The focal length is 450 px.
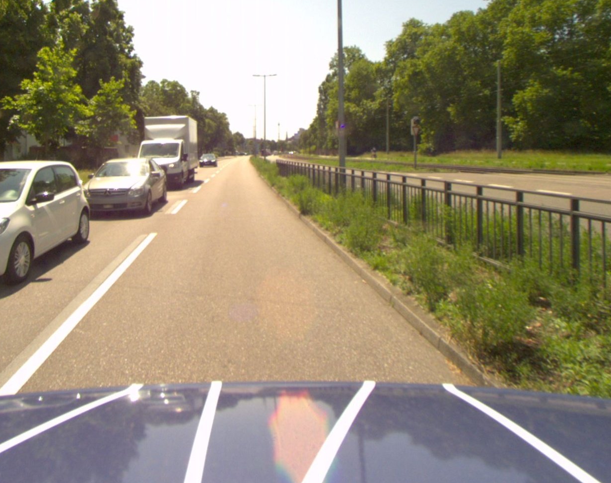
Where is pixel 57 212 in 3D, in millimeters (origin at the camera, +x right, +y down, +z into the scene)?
(-3695, -379, 6166)

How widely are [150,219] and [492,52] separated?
72.1 m

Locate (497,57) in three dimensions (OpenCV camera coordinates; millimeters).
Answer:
(25361, -25271, 64366)

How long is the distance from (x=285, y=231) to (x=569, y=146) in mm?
57648

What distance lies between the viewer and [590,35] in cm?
6372

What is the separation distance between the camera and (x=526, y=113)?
2258 inches

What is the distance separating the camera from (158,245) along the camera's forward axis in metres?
7.95

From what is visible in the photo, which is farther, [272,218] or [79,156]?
[79,156]

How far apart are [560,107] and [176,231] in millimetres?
61730

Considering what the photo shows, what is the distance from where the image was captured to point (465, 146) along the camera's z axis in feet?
211

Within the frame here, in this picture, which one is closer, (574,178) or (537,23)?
(574,178)

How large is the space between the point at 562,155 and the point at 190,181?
1646 inches

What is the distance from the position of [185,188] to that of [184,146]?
194cm

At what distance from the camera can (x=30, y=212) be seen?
5.33 metres

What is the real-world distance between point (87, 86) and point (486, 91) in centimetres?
4986

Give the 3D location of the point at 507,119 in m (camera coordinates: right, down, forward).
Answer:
(23.82, -15.23, 59.38)

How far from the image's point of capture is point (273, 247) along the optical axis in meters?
7.91

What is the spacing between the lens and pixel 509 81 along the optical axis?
62273 millimetres

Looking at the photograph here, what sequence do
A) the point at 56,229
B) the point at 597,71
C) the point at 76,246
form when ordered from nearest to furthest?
the point at 56,229
the point at 76,246
the point at 597,71

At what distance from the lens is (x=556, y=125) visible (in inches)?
2274

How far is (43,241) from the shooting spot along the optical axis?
18.6 feet

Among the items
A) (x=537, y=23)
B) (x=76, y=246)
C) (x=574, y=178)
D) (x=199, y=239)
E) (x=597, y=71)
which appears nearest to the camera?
(x=76, y=246)

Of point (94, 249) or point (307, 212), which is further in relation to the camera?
point (307, 212)
